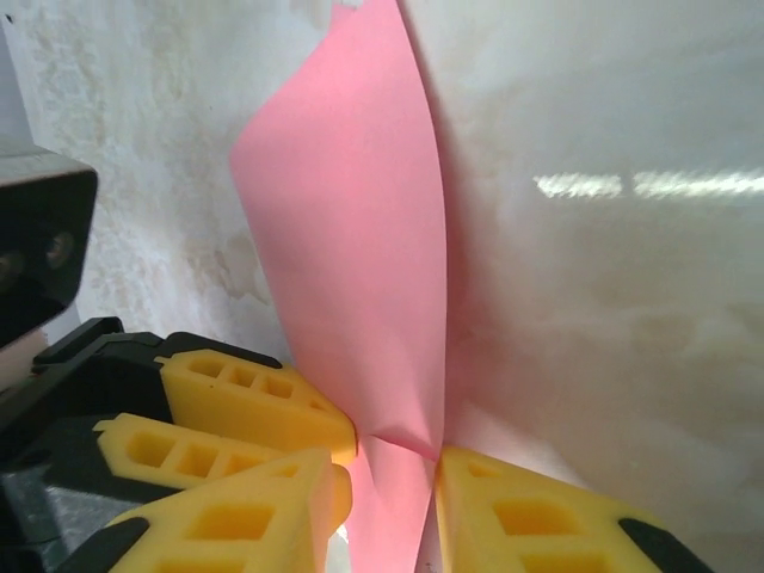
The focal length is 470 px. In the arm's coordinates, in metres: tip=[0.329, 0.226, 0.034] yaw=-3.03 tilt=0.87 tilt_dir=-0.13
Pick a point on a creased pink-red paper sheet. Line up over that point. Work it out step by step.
Creased pink-red paper sheet: pixel (336, 160)
Where the gripper would land: (467, 423)
Offset right in the image ≈ -0.046 m
Offset up in the image ≈ 0.058 m
Image right, in the arm's axes = (cos(yaw), sin(yaw)) = (cos(-3.03), sin(-3.03)) = (-0.994, -0.111)
Image up, in the arm's axes = (-sin(yaw), cos(yaw)) = (0.111, -0.994)
Move = offset right * image right + offset up * image up = -0.046 * (-0.994, -0.111) + 0.058 * (0.111, -0.994) = (0.052, -0.053) m
Goal = tip + move = (0.329, 0.226) + (0.052, -0.053) = (0.381, 0.173) m
Length of the move = sqrt(0.052^2 + (-0.053)^2) = 0.074 m
Lined up already (within 0.02 m)? 0.074 >= 0.02, so no
